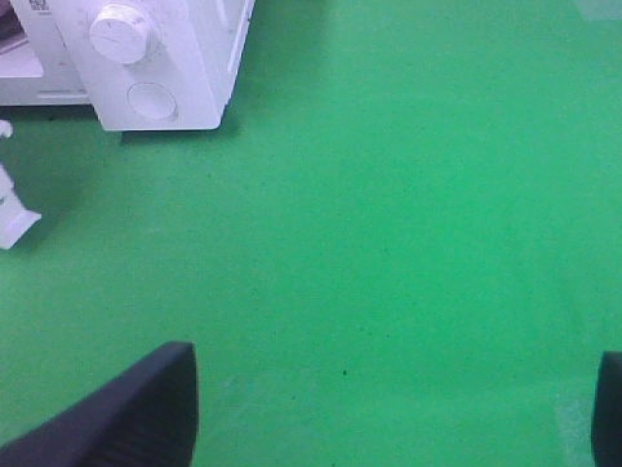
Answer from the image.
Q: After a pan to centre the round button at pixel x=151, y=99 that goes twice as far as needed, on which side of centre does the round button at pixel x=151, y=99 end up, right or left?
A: right
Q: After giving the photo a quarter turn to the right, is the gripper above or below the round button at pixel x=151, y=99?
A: below
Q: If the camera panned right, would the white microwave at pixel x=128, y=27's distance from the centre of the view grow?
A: yes
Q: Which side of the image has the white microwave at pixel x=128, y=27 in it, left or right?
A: left
